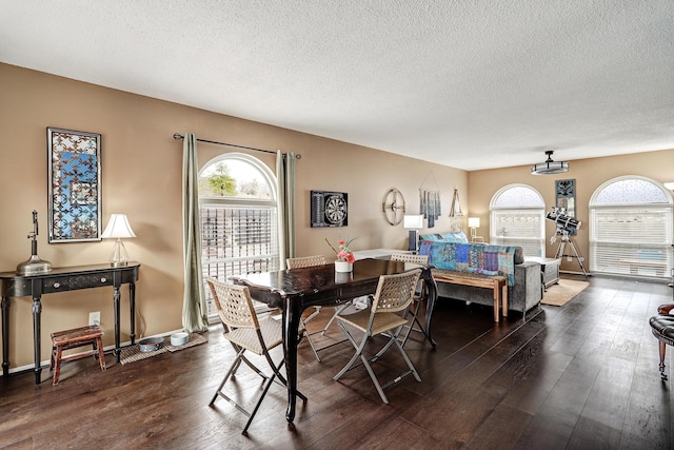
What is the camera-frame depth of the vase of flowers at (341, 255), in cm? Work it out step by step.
Edges: (340, 239), (340, 273)
Physical size across the view ~ 31.7 cm
Size in pixels = 273 - 239 = 34 px
Focal length ~ 330 px
Depth = focal length * physical size / size in pixels = 330 * 31.7 / 34 = 307.7 cm
